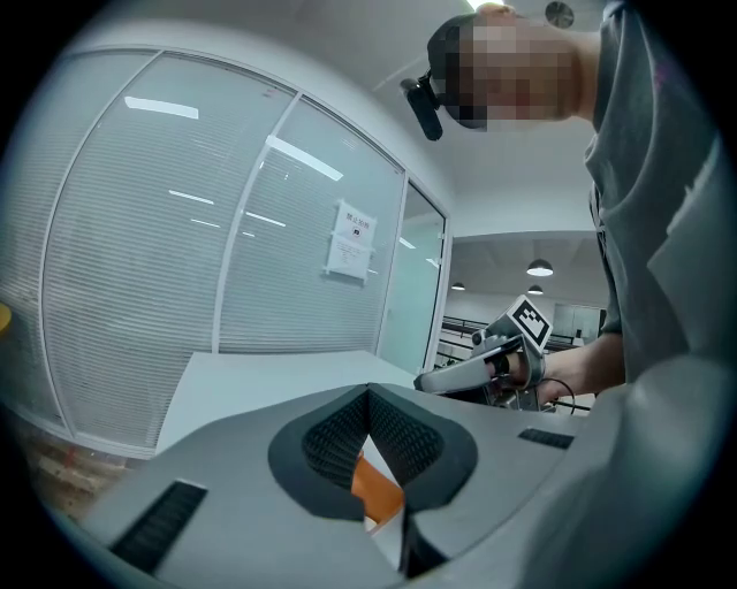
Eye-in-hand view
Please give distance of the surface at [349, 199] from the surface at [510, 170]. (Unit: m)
2.262 metres

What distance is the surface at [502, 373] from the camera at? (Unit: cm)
16.4 centimetres

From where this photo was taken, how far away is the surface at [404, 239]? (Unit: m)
1.534 metres

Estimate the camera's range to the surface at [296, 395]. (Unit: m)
0.533 metres

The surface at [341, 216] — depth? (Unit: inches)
40.9 inches

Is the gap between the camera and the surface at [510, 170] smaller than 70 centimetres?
nope

